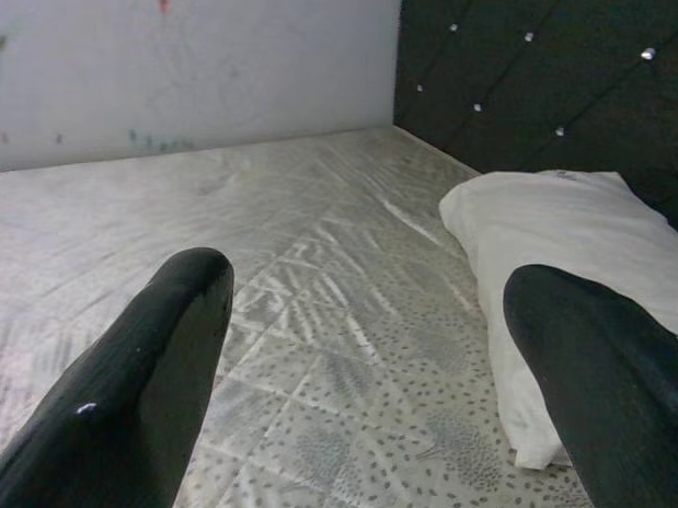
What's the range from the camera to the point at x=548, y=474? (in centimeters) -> 47.7
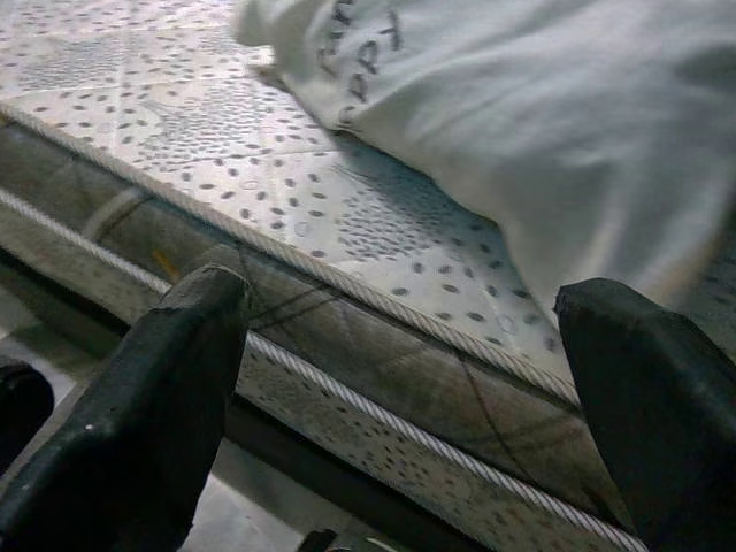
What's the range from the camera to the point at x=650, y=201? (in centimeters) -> 16.2
